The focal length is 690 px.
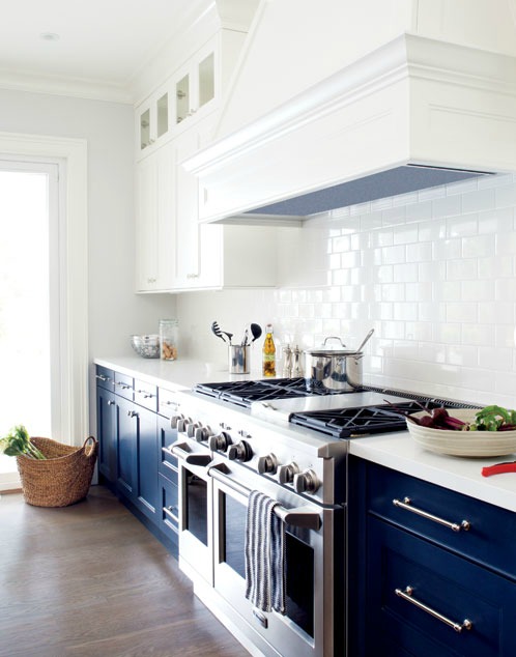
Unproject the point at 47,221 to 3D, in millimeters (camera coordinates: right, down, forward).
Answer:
(-1447, -736, 4766)

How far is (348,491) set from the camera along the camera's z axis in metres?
2.01

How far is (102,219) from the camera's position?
485 centimetres

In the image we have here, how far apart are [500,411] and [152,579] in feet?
6.75

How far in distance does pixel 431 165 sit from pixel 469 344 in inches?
31.4

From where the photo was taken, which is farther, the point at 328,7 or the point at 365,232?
the point at 365,232

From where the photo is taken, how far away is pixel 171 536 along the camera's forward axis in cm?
341

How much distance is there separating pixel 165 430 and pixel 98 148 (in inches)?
90.7

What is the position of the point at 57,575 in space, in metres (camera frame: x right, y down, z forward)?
(-0.94, 1.16, 3.27)

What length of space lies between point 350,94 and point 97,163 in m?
3.16

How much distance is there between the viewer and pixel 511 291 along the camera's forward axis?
7.42 feet

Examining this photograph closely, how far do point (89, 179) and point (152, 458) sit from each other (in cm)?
215

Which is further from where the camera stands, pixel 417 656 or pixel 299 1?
pixel 299 1

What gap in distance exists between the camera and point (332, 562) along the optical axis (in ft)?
6.63

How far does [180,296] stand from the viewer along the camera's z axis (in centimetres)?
507

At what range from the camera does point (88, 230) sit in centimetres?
481

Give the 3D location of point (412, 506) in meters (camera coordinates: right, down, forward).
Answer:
(0.39, 0.45, 1.76)

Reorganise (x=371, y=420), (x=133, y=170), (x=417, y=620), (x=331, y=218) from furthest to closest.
(x=133, y=170), (x=331, y=218), (x=371, y=420), (x=417, y=620)

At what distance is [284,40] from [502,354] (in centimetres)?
134

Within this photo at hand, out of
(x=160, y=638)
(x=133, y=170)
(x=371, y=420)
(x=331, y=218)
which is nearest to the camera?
(x=371, y=420)

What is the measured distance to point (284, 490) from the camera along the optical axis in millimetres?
2221

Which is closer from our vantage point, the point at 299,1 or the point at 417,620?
the point at 417,620

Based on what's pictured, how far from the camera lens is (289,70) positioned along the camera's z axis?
244cm
